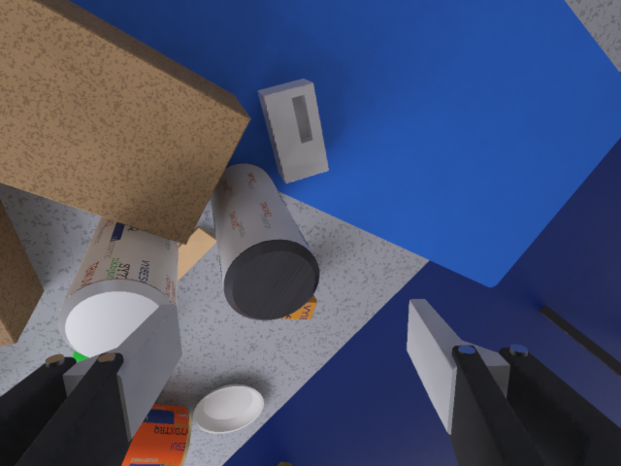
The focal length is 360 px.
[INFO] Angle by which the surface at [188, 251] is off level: 0 deg
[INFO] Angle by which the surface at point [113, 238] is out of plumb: 0 deg
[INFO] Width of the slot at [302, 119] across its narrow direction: 9 mm
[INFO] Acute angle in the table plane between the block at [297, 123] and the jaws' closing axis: 79 deg
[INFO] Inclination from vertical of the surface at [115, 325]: 90 deg
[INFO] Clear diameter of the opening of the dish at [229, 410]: 73 mm
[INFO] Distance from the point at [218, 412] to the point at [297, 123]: 340 mm
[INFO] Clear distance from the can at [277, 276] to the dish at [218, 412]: 194 mm
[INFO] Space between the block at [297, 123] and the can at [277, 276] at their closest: 8 mm
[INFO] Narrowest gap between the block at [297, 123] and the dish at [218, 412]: 241 mm
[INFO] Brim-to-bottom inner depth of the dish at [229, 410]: 10 mm
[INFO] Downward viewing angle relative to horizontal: 57 deg
